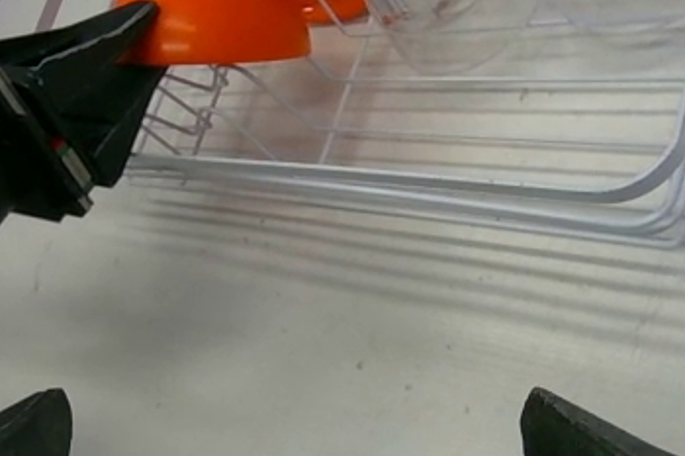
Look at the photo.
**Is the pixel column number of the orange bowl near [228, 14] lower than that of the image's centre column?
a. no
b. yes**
b.

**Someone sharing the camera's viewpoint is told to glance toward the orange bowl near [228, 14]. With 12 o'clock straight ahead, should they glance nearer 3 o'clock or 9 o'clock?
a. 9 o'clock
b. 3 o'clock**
a.

